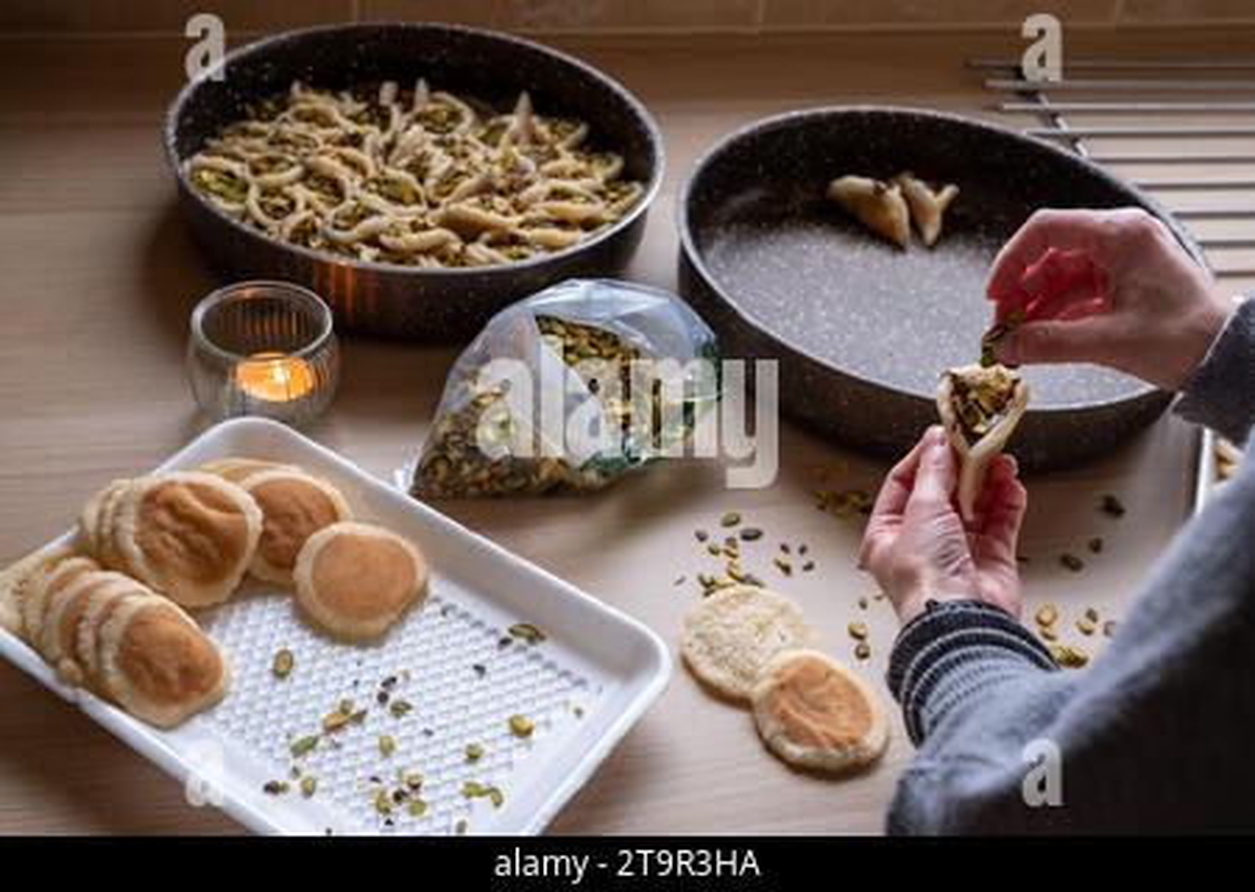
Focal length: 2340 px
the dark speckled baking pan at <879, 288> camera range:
133.1 cm.
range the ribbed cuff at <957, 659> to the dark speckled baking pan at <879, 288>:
38.1 cm.
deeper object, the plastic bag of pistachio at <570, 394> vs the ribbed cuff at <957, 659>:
The plastic bag of pistachio.
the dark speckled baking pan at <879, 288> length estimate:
29.8 cm.
